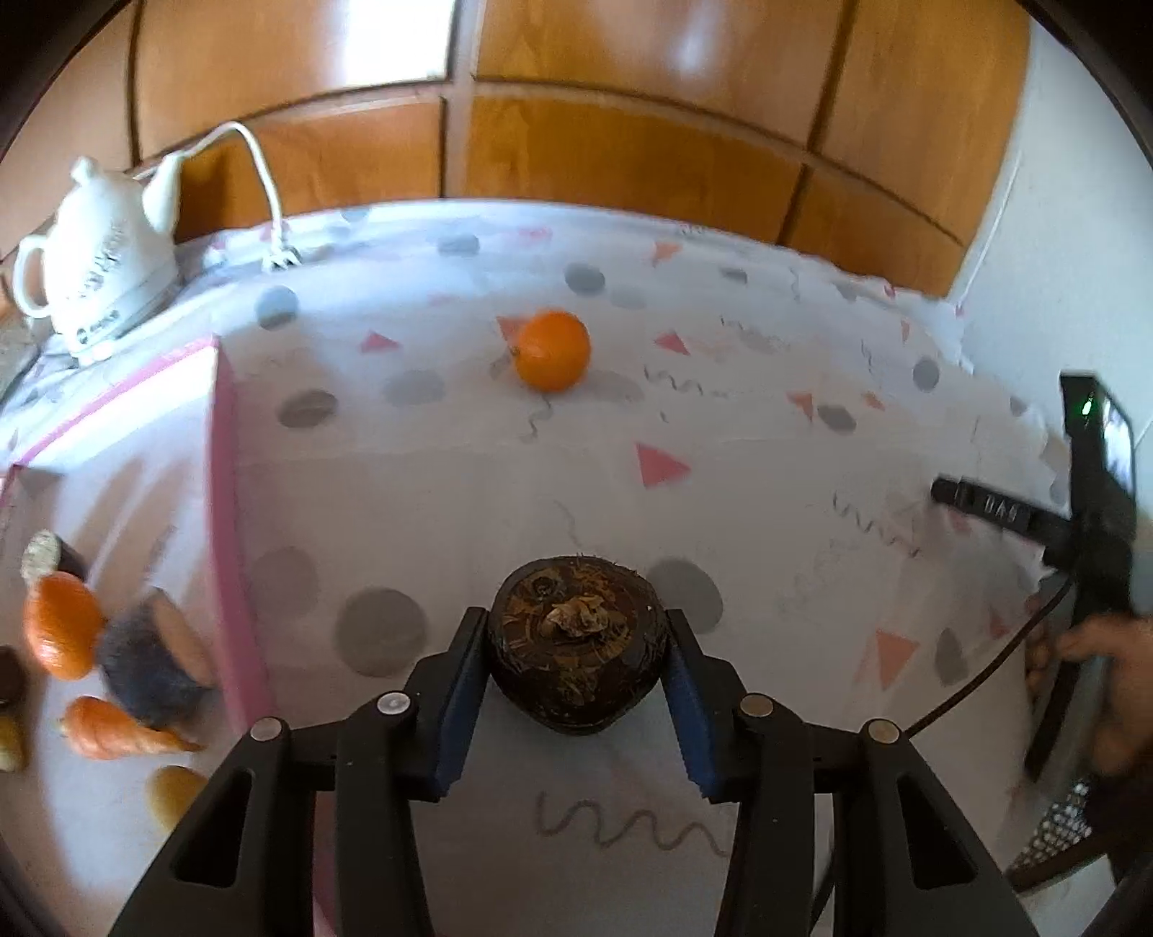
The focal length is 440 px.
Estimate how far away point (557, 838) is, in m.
0.093
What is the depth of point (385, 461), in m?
0.169
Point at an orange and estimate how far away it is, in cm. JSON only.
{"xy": [550, 352], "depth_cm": 19.5}
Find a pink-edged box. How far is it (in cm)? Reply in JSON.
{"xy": [227, 461], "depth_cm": 14.2}
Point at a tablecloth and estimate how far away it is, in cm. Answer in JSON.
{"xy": [461, 504], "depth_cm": 16.2}
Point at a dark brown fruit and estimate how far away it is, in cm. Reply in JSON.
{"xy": [576, 641], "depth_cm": 9.7}
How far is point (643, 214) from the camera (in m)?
0.391
